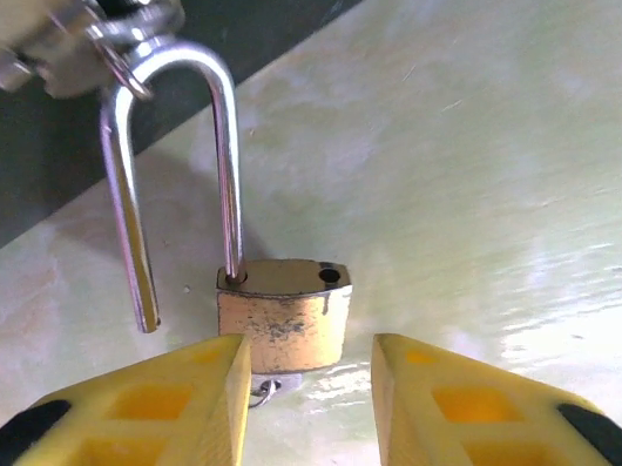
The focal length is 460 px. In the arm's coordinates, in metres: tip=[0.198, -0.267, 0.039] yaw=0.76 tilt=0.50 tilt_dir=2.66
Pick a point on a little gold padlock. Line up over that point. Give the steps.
Little gold padlock: at (289, 304)
Going straight down, the gripper lands at: (314, 318)
Offset right in the picture ≈ -0.006 m
Offset up in the picture ≈ 0.003 m
Picture right, in the arm's axes = (cos(yaw), sin(yaw)) = (cos(0.76), sin(0.76)) = (0.725, 0.689)
Picture up, in the arm's axes = (-sin(yaw), cos(yaw)) = (-0.689, 0.725)
Move = offset right × picture right + offset up × picture up = -0.006 × (0.725, 0.689) + 0.003 × (-0.689, 0.725) = (-0.006, -0.002) m
Goal = tip + move = (0.198, -0.267) + (-0.006, -0.002) = (0.192, -0.269) m
Distance to move = √((-0.006)² + (-0.002)²) = 0.006 m
Already lined up (within 0.02 m)? 0.006 < 0.02, so yes
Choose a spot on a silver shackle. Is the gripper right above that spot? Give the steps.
Silver shackle: at (159, 54)
Going straight down, the gripper lands at: (314, 318)
Offset right in the picture ≈ -0.017 m
Offset up in the picture ≈ 0.049 m
Picture right, in the arm's axes = (cos(yaw), sin(yaw)) = (cos(0.76), sin(0.76)) = (0.725, 0.689)
Picture up, in the arm's axes = (-sin(yaw), cos(yaw)) = (-0.689, 0.725)
Move = offset right × picture right + offset up × picture up = -0.017 × (0.725, 0.689) + 0.049 × (-0.689, 0.725) = (-0.046, 0.024) m
Goal = tip + move = (0.198, -0.267) + (-0.046, 0.024) = (0.152, -0.243) m
Distance to move = √((-0.046)² + 0.024²) = 0.052 m
Lined up (within 0.02 m)? 0.052 ≥ 0.02, so no
